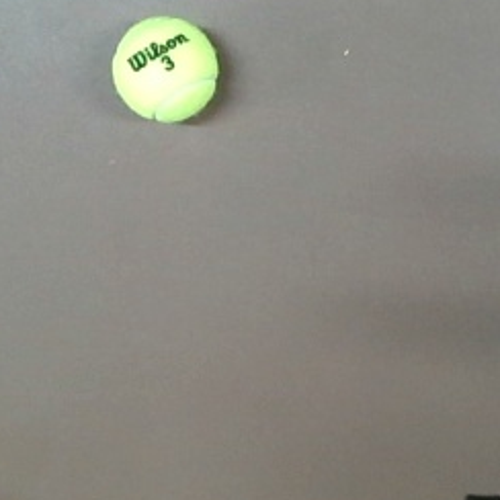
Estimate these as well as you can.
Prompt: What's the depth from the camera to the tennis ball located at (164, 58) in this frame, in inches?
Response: I'd say 19.7 in.

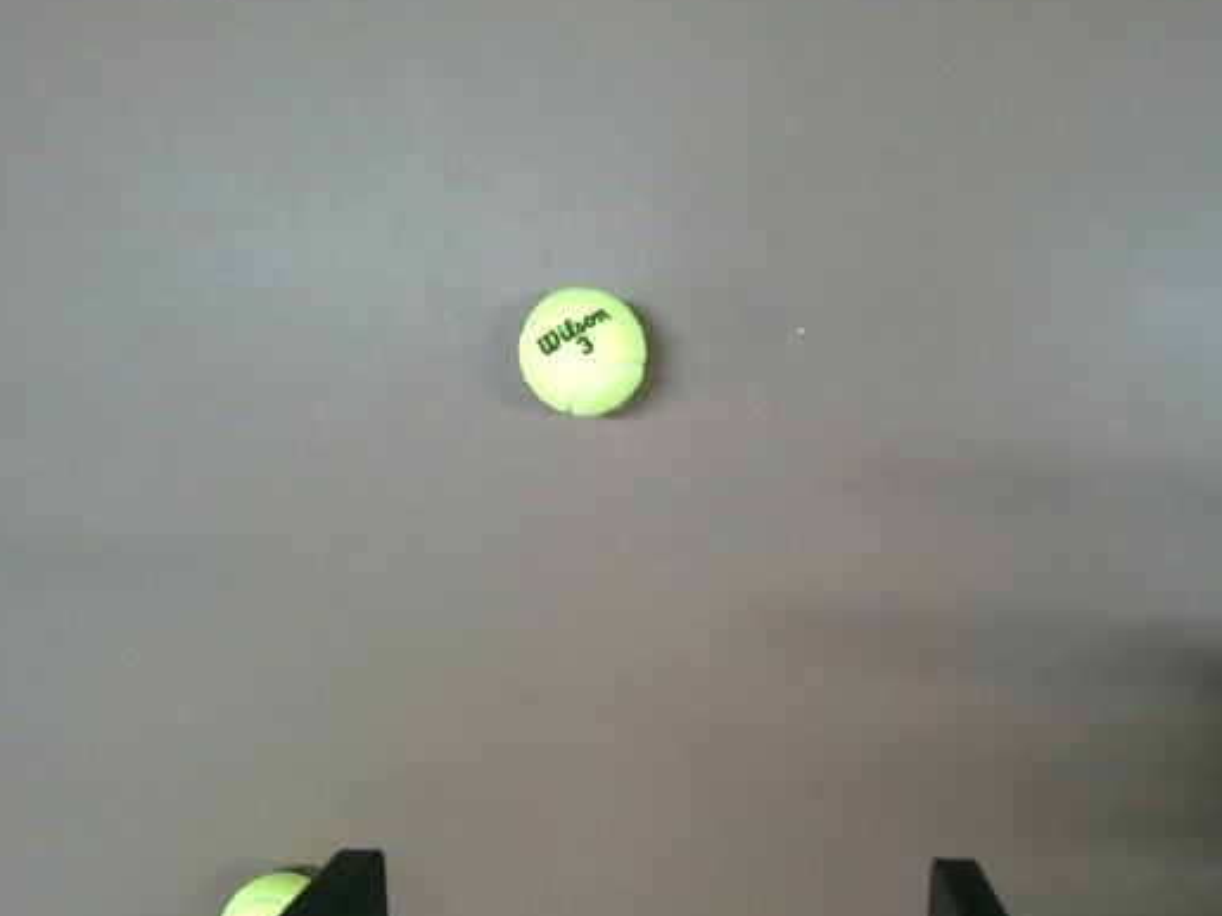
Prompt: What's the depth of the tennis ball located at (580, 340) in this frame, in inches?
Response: I'd say 18.8 in.

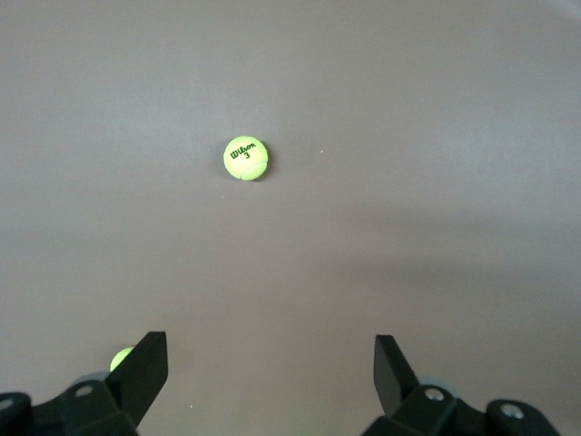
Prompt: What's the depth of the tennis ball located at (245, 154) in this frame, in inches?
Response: I'd say 20.9 in.

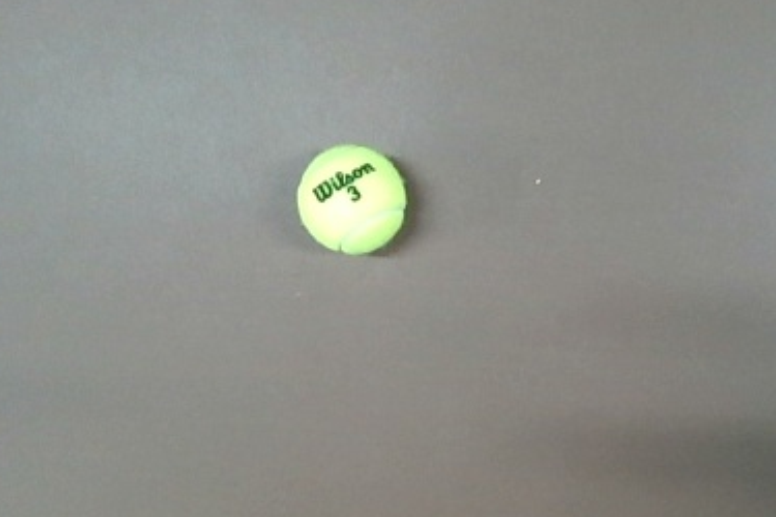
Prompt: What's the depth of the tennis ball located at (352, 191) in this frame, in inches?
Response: I'd say 19.3 in.

